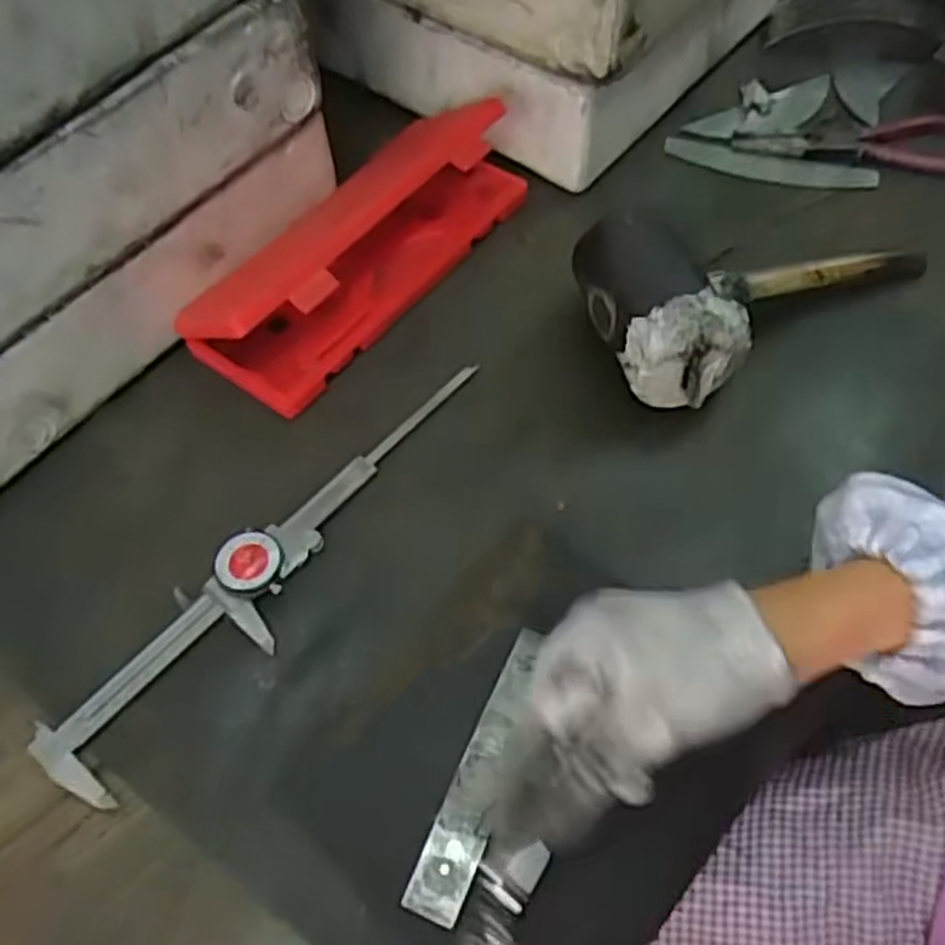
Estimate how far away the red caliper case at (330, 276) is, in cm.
57.6
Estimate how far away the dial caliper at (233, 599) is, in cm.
49.5
